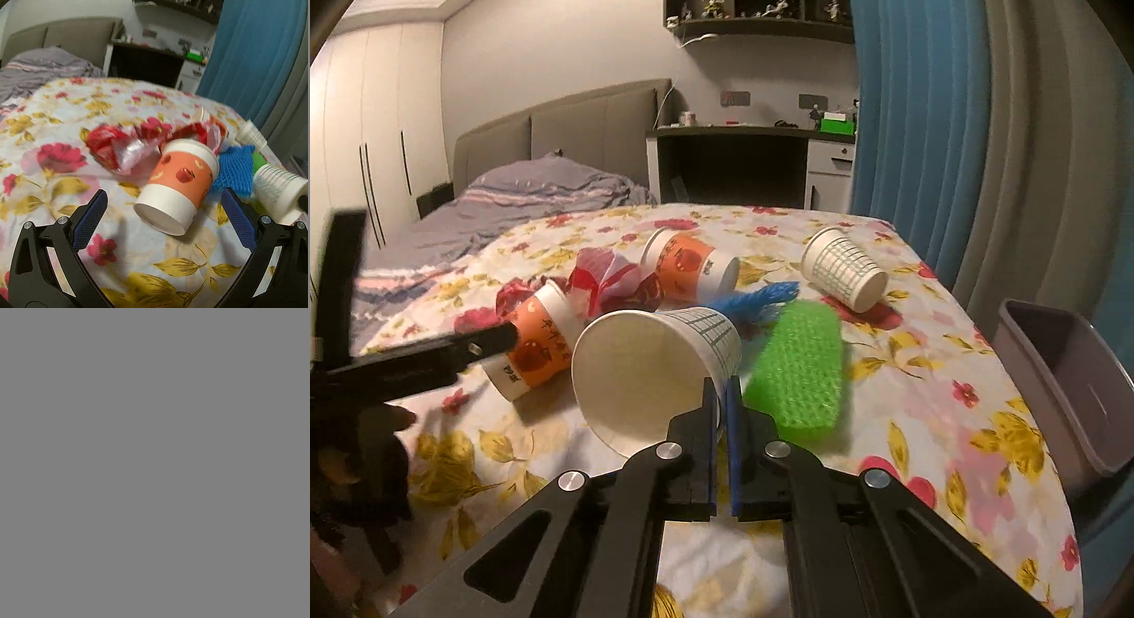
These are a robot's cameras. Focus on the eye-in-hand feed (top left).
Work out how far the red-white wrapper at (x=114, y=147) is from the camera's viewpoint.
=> ~0.166 meters
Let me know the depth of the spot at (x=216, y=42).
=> ~0.921 meters
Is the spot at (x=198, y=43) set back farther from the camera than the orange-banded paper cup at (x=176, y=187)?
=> yes
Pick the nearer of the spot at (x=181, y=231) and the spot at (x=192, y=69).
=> the spot at (x=181, y=231)
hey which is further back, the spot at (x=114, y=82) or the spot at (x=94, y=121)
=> the spot at (x=114, y=82)
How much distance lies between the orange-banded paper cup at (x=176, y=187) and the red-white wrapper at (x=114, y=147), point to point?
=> ~0.089 meters
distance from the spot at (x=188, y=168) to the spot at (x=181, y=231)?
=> ~0.058 meters
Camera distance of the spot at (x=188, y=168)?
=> ~0.128 meters
